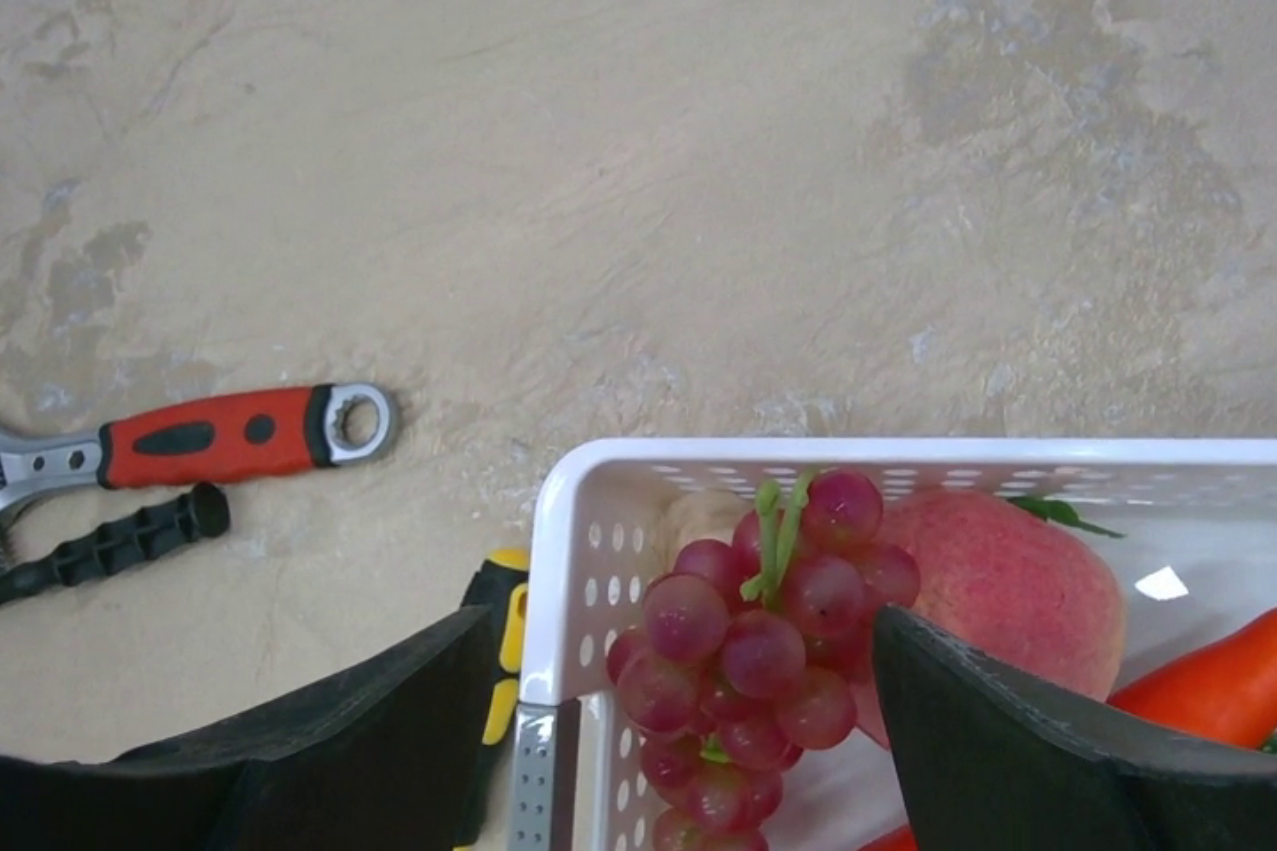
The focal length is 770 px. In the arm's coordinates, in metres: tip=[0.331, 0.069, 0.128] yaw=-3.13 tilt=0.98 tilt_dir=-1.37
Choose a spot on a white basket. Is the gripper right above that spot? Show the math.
White basket: at (1265, 523)
Going straight down, the gripper lands at: (693, 623)
Error right in the picture: about 0.145 m
Error up in the picture: about 0.025 m
Picture right, in the arm's axes = (cos(yaw), sin(yaw)) = (cos(-3.13), sin(-3.13)) = (-1.000, -0.012)
Picture up, in the arm's axes = (-sin(yaw), cos(yaw)) = (0.012, -1.000)
Move = error right * picture right + error up * picture up = 0.145 * (-1.000, -0.012) + 0.025 * (0.012, -1.000) = (-0.145, -0.027) m
Goal = tip + move = (0.331, 0.069) + (-0.145, -0.027) = (0.186, 0.042) m
Distance to move = sqrt((-0.145)^2 + (-0.027)^2) = 0.147 m
Lined up (within 0.02 m)? 0.147 >= 0.02, so no
